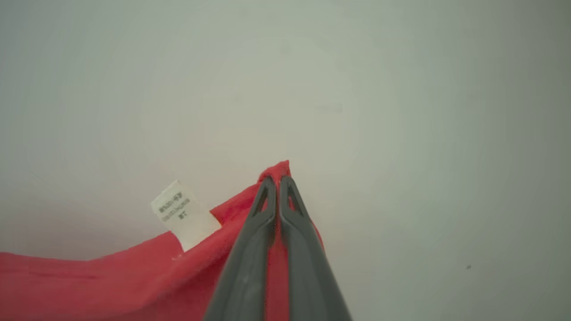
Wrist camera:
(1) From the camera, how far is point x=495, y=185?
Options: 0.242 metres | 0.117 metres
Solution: 0.242 metres
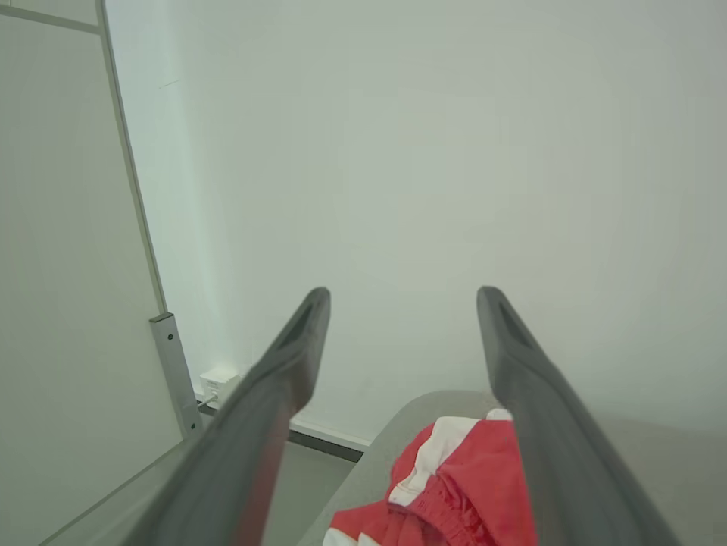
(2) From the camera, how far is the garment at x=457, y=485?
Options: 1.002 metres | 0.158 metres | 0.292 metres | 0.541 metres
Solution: 0.292 metres
